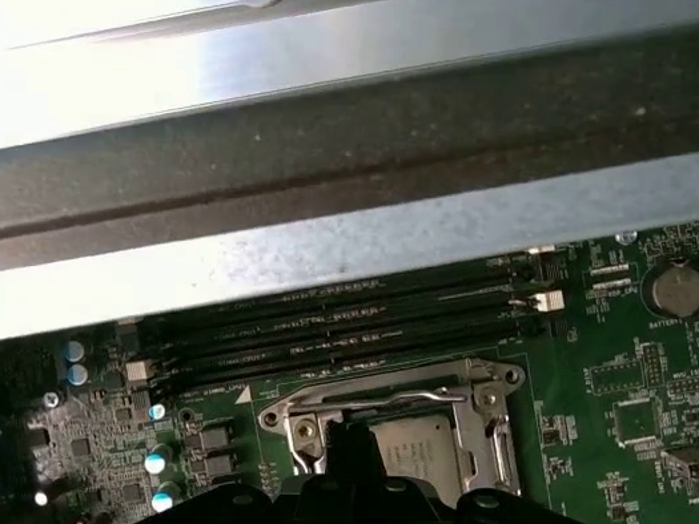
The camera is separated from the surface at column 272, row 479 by 8.0in.
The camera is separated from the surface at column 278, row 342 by 8.0in.
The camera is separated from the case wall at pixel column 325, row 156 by 2.0in.
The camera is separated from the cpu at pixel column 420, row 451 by 7.8in.
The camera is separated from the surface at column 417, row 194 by 2.1in.
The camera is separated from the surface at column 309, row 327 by 8.0in.
